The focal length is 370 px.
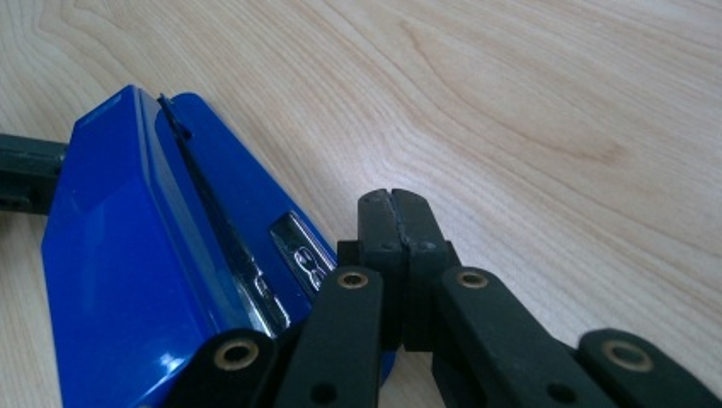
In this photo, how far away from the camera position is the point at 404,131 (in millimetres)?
132

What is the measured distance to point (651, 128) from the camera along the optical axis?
112 millimetres

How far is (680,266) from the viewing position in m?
0.094

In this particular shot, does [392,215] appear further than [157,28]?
No

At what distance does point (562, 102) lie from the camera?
123mm

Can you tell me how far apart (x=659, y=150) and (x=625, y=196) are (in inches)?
0.75

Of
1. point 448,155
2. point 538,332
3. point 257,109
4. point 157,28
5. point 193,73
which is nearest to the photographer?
point 538,332

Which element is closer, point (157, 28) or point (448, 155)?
point (448, 155)

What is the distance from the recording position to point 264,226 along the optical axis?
9.7 cm

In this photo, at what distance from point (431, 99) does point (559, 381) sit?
10.7cm

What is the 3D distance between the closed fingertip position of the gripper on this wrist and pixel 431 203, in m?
0.016

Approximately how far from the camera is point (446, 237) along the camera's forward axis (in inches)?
4.38

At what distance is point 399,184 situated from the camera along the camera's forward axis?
12.3cm

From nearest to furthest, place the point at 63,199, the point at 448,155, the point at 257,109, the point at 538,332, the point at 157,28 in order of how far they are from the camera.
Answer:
the point at 538,332
the point at 63,199
the point at 448,155
the point at 257,109
the point at 157,28

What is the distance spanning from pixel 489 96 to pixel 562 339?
0.268 ft

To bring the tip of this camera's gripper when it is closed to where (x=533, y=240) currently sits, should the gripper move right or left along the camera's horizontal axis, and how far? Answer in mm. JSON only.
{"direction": "right", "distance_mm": 41}

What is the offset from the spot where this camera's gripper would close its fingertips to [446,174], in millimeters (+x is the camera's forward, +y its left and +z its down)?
(8, -19, -16)

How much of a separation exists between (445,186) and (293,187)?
5.3cm

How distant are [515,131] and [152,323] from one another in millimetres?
114

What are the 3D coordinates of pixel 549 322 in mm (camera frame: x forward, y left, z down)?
(95, -49, 31)

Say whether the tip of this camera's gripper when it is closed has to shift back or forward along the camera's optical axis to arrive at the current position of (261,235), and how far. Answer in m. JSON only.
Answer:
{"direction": "back", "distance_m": 0.017}

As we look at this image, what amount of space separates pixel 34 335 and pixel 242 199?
98 mm

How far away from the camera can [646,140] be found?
11.0 cm

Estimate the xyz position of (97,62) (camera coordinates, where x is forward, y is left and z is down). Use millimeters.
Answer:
(199, 142, -77)

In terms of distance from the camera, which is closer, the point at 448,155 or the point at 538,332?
the point at 538,332

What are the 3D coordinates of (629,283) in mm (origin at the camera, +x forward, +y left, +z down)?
(95, -69, 21)

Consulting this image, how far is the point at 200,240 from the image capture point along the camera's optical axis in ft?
0.269
